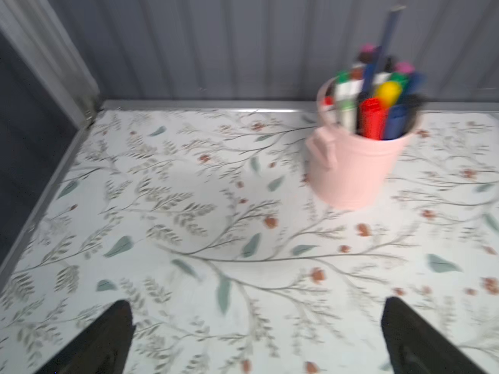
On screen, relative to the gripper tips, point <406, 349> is lower.
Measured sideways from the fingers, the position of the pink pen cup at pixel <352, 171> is 94 mm to the right.
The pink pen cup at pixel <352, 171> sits 252 mm from the camera.
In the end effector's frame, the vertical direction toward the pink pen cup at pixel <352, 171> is down.
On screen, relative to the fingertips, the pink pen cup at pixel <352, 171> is higher.
